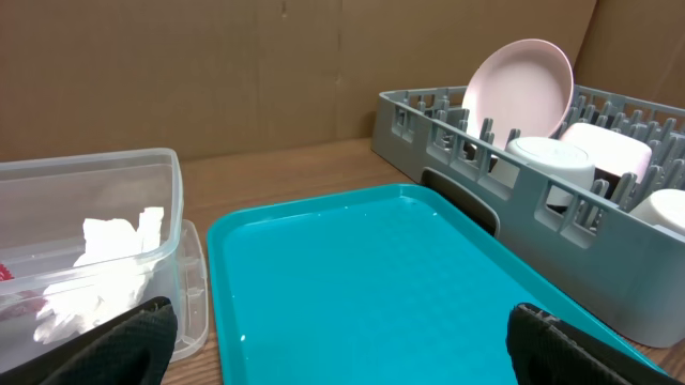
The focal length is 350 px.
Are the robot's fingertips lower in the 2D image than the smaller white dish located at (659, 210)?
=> yes
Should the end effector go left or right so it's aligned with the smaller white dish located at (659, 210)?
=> right
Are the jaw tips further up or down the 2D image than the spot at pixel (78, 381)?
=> up
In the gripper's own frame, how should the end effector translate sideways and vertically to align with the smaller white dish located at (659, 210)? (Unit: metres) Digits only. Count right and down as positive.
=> 0.265, 0.067
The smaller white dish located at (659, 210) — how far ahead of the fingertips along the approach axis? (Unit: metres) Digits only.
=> 0.183
